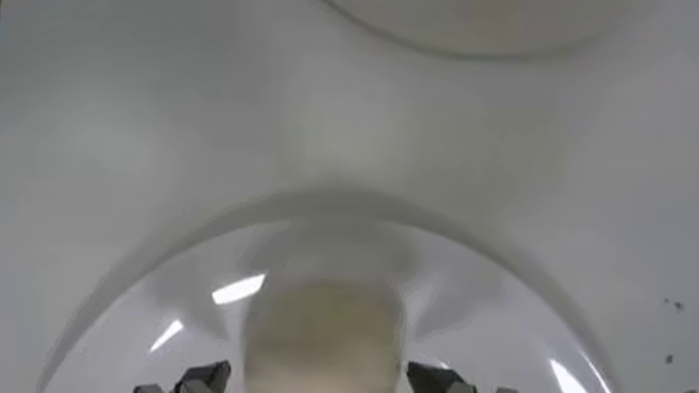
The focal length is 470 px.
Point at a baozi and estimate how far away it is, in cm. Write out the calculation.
Location: (318, 343)
Edges: (243, 346), (404, 346)
Size in pixels = 404 - 243 = 161 px
Actual size ≈ 8.7 cm
Depth = focal length · actual size / size in pixels = 470 · 8.7 / 161 = 25.4 cm
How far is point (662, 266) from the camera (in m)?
0.273
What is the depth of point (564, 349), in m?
0.245
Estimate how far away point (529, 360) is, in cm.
25.1
